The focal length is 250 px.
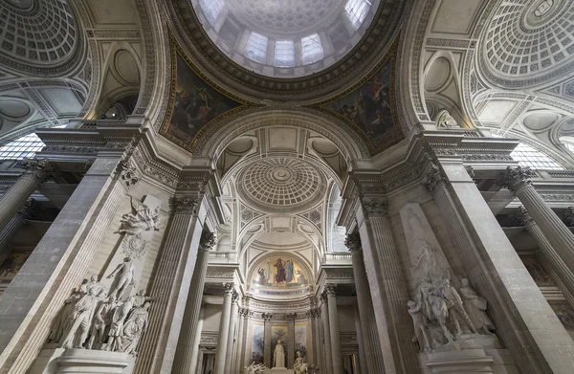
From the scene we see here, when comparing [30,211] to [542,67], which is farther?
[542,67]

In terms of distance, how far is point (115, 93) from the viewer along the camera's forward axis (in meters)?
11.1

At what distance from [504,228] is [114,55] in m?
17.0

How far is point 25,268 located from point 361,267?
10826 mm

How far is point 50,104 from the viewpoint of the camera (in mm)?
13742

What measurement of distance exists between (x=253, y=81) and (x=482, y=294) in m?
11.9

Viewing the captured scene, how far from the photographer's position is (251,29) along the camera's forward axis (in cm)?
1540

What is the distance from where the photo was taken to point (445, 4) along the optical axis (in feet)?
31.0

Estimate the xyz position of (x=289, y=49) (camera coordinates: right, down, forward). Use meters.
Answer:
(0.15, -8.46, 15.63)

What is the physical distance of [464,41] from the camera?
1028cm

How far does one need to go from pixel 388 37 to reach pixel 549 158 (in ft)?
37.0

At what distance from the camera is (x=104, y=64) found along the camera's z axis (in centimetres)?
1045

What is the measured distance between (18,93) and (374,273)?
1845 cm

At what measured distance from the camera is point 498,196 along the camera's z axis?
9.62 metres

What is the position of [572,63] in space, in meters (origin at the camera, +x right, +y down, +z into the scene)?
(12.80, -5.53, 11.41)

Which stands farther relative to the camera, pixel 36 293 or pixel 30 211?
pixel 30 211

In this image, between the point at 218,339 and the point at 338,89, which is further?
the point at 218,339

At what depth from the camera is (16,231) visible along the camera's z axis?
966cm

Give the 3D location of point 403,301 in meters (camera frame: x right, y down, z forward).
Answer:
(3.29, 3.25, 7.21)

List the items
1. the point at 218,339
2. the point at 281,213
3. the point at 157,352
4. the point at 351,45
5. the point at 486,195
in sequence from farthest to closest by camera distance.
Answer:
the point at 281,213, the point at 218,339, the point at 351,45, the point at 486,195, the point at 157,352

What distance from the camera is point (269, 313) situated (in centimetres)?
2239

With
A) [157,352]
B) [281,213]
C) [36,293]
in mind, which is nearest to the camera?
[36,293]

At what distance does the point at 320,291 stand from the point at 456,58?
17.2 m
